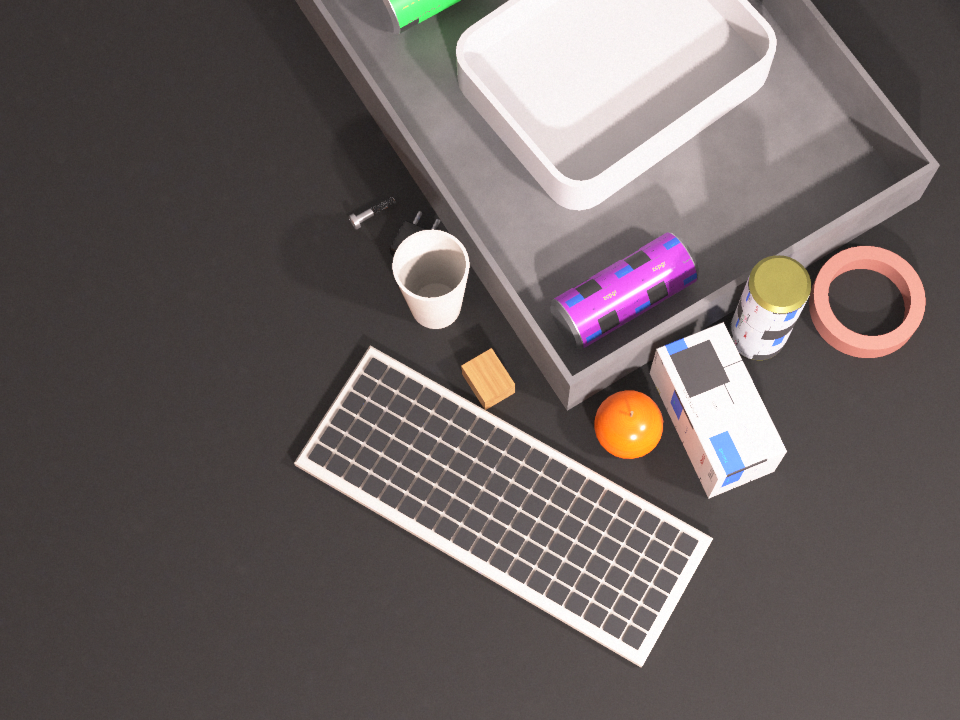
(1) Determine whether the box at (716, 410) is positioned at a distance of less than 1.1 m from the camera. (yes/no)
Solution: No.
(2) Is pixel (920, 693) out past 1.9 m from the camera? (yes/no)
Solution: No.
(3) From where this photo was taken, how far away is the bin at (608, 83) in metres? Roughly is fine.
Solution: 1.5
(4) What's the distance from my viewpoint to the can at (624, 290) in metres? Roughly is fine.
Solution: 1.4
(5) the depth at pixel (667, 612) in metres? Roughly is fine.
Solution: 1.4
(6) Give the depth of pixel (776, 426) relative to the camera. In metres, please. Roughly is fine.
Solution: 1.4
